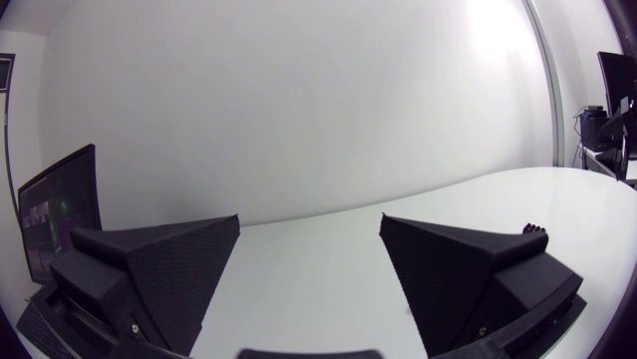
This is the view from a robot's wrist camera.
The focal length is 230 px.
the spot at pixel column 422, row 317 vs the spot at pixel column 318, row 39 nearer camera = spot at pixel column 422, row 317
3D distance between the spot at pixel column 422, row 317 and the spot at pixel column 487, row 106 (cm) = 105
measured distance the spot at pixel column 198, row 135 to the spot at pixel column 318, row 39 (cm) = 57
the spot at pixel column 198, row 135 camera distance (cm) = 79
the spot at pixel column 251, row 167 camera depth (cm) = 81
